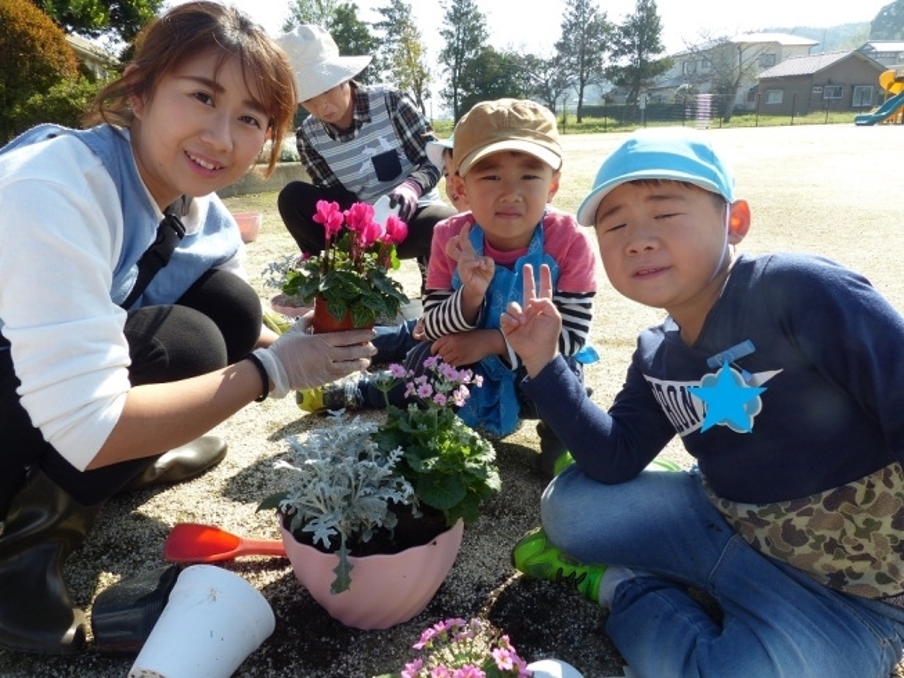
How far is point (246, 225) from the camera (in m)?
5.348
